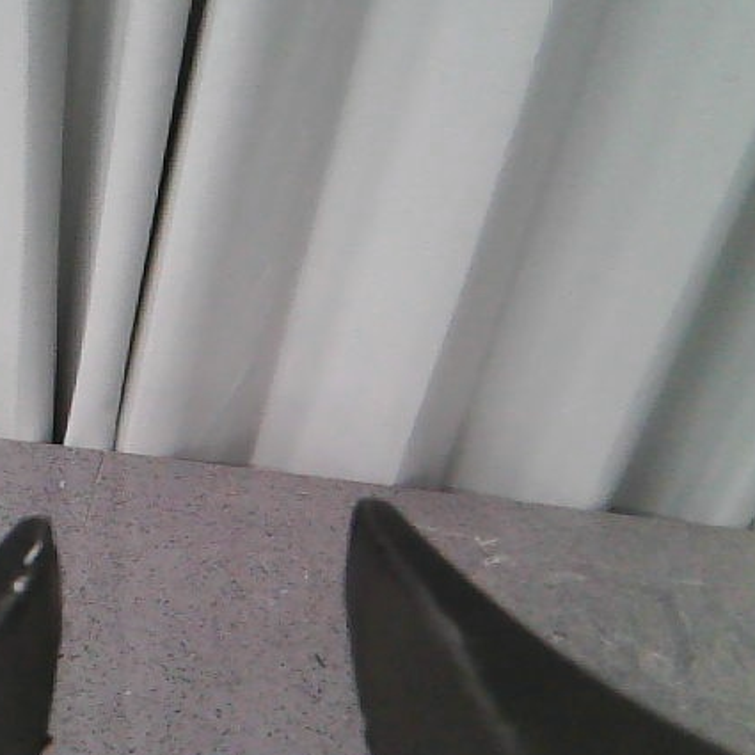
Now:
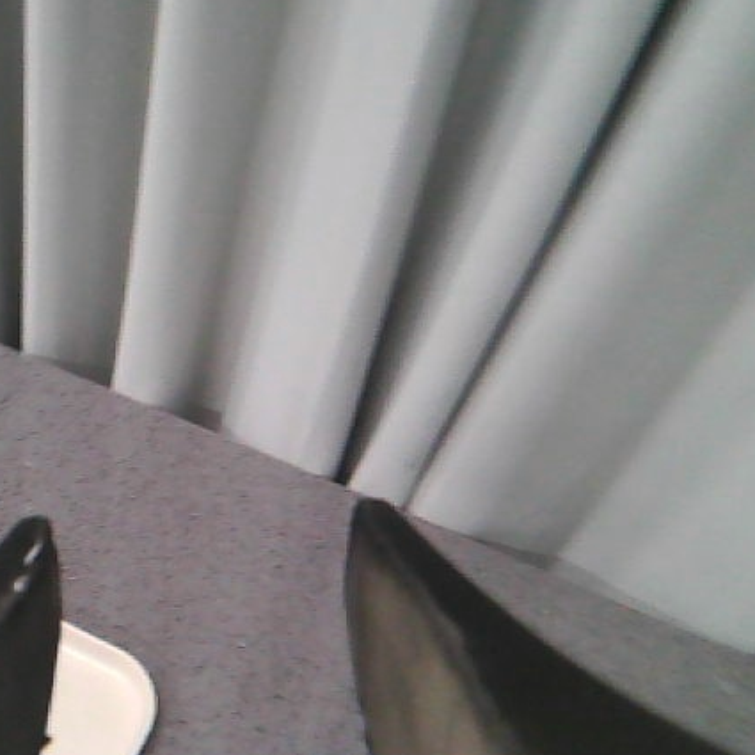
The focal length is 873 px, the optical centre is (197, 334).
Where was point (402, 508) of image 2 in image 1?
[115, 447]
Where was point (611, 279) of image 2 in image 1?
[210, 200]
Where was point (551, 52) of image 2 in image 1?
[114, 27]
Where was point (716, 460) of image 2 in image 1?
[332, 335]
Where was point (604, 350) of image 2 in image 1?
[225, 262]
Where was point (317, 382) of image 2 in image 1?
[12, 349]
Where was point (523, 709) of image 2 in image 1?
on the gripper
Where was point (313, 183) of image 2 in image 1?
out of view
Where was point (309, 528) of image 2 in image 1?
[35, 480]
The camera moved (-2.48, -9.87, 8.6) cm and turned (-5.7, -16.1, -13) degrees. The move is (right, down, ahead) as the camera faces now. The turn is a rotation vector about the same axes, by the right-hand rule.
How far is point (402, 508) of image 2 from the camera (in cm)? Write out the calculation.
In image 1: (115, 447)
Lens distortion: small
With the camera's turn undone = (115, 447) rotated by (5.7, 16.1, 13) degrees = (347, 367)
Parallax in y = 367 − 508 = -141 px
Pixels from centre = 367 − 334 = 33 px
Depth = (focal length × move down − pixels from centre × move ahead) / parallax = (873 × (-9.87) − 33 × 8.6) / (-141) = (-8616.51 − 283.8) / (-141) = -8900.31 / (-141) = 63.1 cm
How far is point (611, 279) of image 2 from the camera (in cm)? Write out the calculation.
In image 1: (210, 200)
Lens distortion: small
With the camera's turn undone = (210, 200) rotated by (5.7, 16.1, 13) degrees = (507, 136)
Parallax in y = 136 − 279 = -143 px
Pixels from centre = 136 − 334 = -198 px
Depth = (focal length × move down − pixels from centre × move ahead) / parallax = (873 × (-9.87) − (-198) × 8.6) / (-143) = (-8616.51 − (-1702.8)) / (-143) = -6913.71 / (-143) = 48.3 cm
